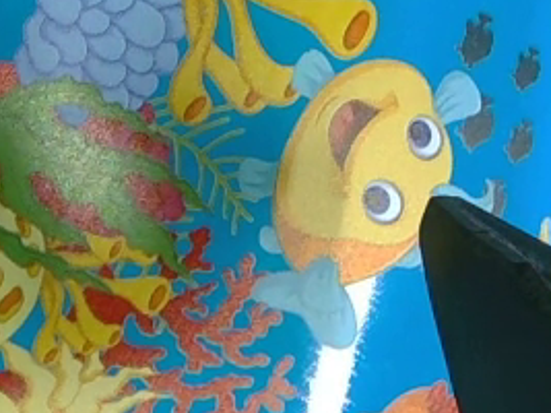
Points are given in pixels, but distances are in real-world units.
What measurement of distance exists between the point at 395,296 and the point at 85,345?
0.070 metres

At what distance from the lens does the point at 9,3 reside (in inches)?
5.47

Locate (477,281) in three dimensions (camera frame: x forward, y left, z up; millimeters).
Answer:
(125, -30, -11)

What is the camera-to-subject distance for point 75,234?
0.502 ft

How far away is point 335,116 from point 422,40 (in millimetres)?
27

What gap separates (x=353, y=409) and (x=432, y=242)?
0.188 ft

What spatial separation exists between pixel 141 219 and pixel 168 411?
0.132ft

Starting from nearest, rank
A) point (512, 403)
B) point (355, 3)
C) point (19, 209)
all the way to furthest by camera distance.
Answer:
1. point (512, 403)
2. point (19, 209)
3. point (355, 3)

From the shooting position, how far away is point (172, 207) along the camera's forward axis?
0.161 metres

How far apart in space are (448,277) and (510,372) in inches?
1.00

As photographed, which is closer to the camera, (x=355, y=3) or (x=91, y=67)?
(x=91, y=67)

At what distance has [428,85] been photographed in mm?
181

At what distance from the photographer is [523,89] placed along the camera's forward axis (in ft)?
0.629

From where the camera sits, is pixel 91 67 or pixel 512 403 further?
pixel 91 67

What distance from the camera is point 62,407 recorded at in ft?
0.520

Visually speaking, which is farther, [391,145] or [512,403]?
[391,145]

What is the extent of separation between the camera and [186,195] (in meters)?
0.161

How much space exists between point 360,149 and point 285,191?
1.9 centimetres

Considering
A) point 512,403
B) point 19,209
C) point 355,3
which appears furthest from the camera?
point 355,3

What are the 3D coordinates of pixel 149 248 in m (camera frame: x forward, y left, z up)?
(0.160, 0.025, -0.008)

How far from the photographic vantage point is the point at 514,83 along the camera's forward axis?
0.625 ft

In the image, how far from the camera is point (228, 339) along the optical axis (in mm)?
171

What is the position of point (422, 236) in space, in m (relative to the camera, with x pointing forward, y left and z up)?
(0.153, -0.027, -0.005)
